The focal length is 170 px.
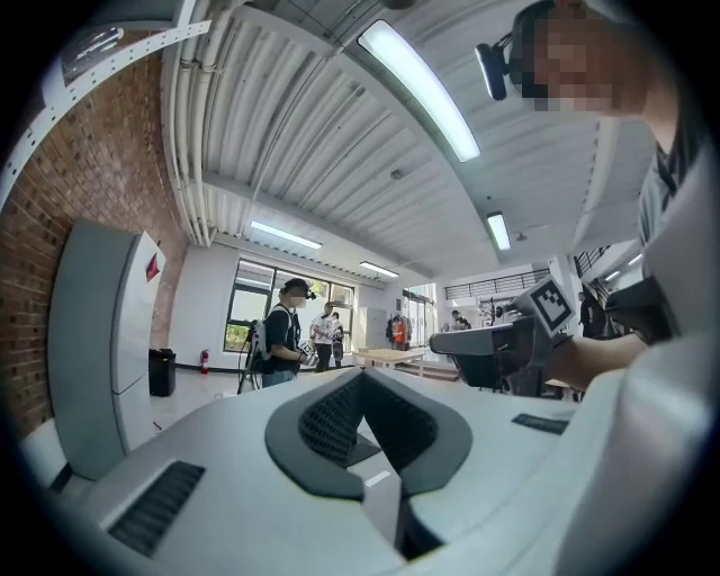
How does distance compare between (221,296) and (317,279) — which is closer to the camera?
(221,296)

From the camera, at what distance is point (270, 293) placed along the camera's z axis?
3.838 metres

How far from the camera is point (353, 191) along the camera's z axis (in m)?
2.041

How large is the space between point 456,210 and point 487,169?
782 millimetres

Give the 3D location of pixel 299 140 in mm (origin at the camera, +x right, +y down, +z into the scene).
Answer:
(-614, -1440, 1325)

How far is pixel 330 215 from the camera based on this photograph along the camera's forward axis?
252.1 centimetres

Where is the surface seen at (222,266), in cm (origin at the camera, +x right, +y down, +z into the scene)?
(-293.8, -39.7, 297.6)

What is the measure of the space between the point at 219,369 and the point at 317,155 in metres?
4.009

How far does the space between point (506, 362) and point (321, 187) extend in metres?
2.367

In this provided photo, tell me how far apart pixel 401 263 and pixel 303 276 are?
2541 millimetres

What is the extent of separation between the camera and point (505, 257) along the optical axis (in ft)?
10.636

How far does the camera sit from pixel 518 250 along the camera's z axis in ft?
9.490

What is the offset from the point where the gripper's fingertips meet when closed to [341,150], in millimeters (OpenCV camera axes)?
(-216, -1437, 1356)

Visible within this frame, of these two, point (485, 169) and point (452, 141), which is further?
point (485, 169)

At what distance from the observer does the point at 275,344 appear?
106.4cm

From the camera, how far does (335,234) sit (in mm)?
2704

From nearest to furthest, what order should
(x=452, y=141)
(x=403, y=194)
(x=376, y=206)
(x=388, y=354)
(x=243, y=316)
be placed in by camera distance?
(x=452, y=141) < (x=403, y=194) < (x=376, y=206) < (x=388, y=354) < (x=243, y=316)

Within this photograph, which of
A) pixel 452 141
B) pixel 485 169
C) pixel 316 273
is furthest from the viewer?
pixel 316 273

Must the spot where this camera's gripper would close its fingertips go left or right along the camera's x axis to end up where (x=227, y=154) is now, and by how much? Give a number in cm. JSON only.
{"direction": "left", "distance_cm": 152.2}

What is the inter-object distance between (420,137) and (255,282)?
13.396 ft

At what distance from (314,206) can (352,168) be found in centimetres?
88.4

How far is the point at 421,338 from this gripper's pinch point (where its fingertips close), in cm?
532.9

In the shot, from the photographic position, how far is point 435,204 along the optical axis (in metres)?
2.114

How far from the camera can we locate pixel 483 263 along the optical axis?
375.1 centimetres

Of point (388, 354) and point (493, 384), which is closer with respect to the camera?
point (493, 384)

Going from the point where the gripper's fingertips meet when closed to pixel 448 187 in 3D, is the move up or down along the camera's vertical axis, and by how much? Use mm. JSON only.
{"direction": "up", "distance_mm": 1254}

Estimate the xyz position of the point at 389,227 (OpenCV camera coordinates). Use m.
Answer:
(0.477, -0.972, 2.781)
